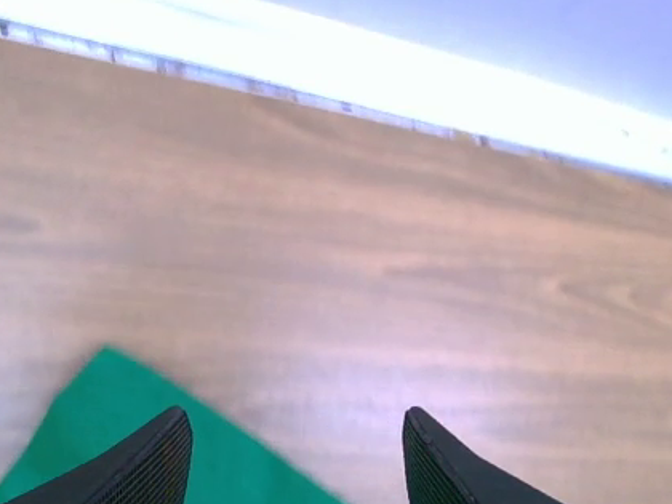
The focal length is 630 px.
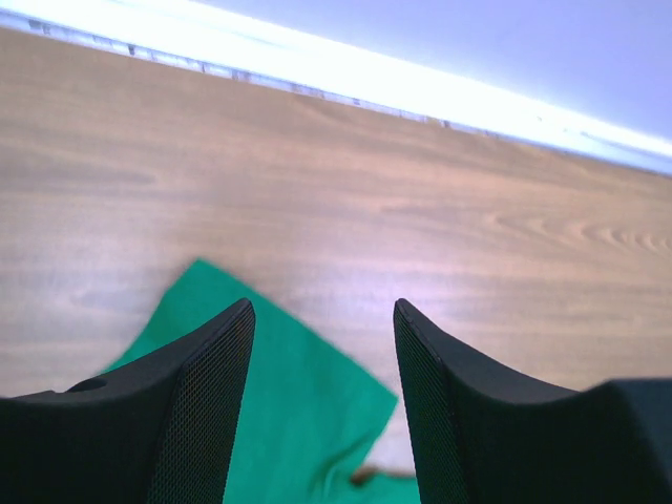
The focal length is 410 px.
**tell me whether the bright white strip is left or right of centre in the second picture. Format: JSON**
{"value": "left"}

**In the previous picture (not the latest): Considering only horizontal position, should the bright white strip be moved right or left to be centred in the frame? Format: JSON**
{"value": "right"}

